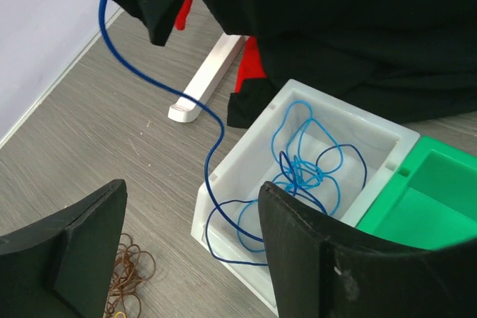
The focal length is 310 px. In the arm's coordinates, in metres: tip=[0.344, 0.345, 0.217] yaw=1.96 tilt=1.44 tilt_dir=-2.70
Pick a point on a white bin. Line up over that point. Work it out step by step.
White bin: at (390, 136)
Where the gripper would land: (253, 257)
Error right in the image ~ 0.126 m
Error up in the image ~ 0.075 m
Image right, in the arm's axes = (cos(yaw), sin(yaw)) = (cos(1.96), sin(1.96)) = (-0.379, 0.925)
Image up, in the arm's axes = (-sin(yaw), cos(yaw)) = (-0.925, -0.379)
Move = error right * image right + error up * image up = 0.126 * (-0.379, 0.925) + 0.075 * (-0.925, -0.379) = (-0.117, 0.088) m
Target = tip + move = (0.344, 0.345) + (-0.117, 0.088) = (0.227, 0.433) m
Length of the move = sqrt((-0.117)**2 + 0.088**2) = 0.146 m
Lined up before moving (within 0.02 m)? 0.146 >= 0.02, so no
